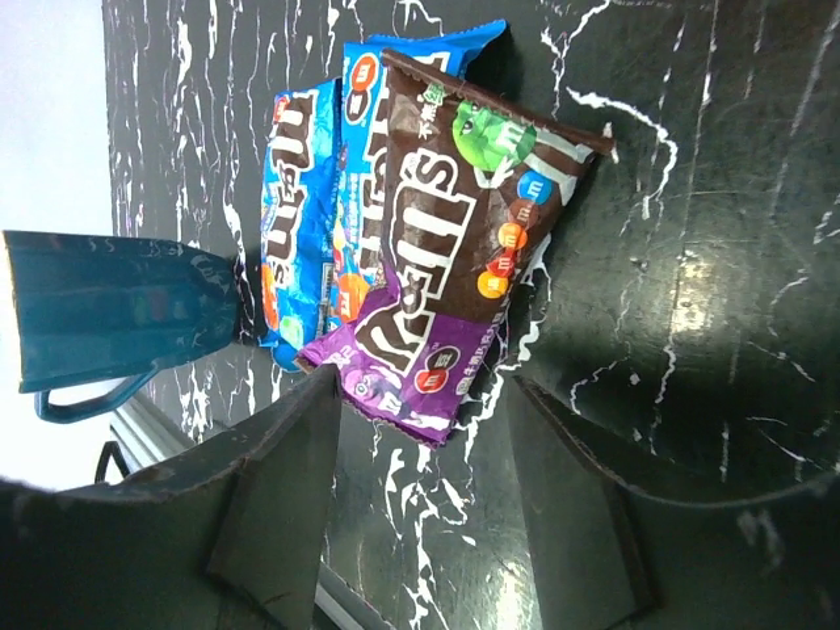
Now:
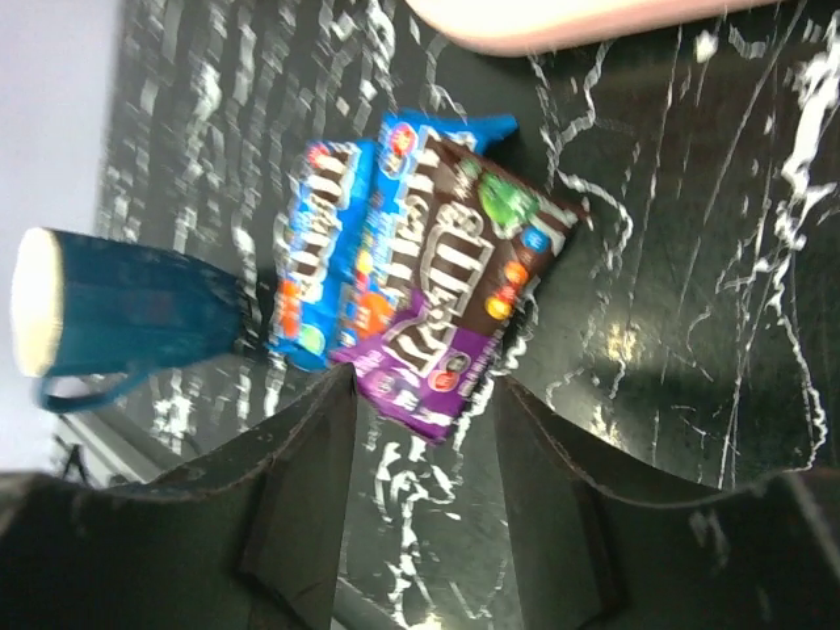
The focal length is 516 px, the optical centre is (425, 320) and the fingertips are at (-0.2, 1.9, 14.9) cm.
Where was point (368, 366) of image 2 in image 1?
[343, 365]
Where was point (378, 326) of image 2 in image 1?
[355, 314]
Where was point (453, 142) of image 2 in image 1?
[417, 62]
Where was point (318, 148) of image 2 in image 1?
[282, 100]
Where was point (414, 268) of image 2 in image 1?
[383, 241]
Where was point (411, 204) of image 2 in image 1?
[376, 155]
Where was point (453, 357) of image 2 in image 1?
[435, 352]
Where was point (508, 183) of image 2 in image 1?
[490, 111]
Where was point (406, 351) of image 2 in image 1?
[379, 346]
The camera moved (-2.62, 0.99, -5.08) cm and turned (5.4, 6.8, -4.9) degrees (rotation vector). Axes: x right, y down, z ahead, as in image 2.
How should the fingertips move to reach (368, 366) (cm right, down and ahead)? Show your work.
In image 1: (343, 365)
Lens distortion: small
Corrected for the turn = (343, 365) rotated by (-5.4, -6.8, 4.9) degrees = (271, 406)
Disparity in x = 271 − 368 = -97 px
Pixels from centre = 271 − 425 = -154 px
Depth = (focal length × move right − pixels from centre × move ahead) ÷ disparity = (516 × (-2.62) − (-154) × (-5.08)) ÷ (-97) = (-1351.92 − 782.32) ÷ (-97) = -2134.24 ÷ (-97) = 22.0 cm
Right of the camera = (x − centre x) × depth ÷ focal length = (368 − 425) × 22.0 ÷ 516 = -2.4 cm
Down from the camera = (y − centre y) × depth ÷ focal length = (366 − 320) × 22.0 ÷ 516 = 2.0 cm
Offset = (right, down, depth) − fingertips = (-2.4, 2.0, 22.0) − (-0.2, 1.9, 14.9) = (-2.2, 0.1, 7.1) cm
If I closed now, would that point be between the fingertips? no
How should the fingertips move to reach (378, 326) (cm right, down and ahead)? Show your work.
In image 1: (355, 314)
Lens distortion: small
Corrected for the turn = (355, 314) rotated by (-5.4, -6.8, 4.9) degrees = (290, 354)
Disparity in x = 290 − 378 = -88 px
Pixels from centre = 290 − 425 = -135 px
Depth = (focal length × move right − pixels from centre × move ahead) ÷ disparity = (516 × (-2.62) − (-135) × (-5.08)) ÷ (-88) = (-1351.92 − 685.8) ÷ (-88) = -2037.72 ÷ (-88) = 23.2 cm
Right of the camera = (x − centre x) × depth ÷ focal length = (378 − 425) × 23.2 ÷ 516 = -2.1 cm
Down from the camera = (y − centre y) × depth ÷ focal length = (326 − 320) × 23.2 ÷ 516 = 0.3 cm
Offset = (right, down, depth) − fingertips = (-2.1, 0.3, 23.2) − (-0.2, 1.9, 14.9) = (-1.9, -1.6, 8.3) cm
If I closed now, would that point be between the fingertips? no
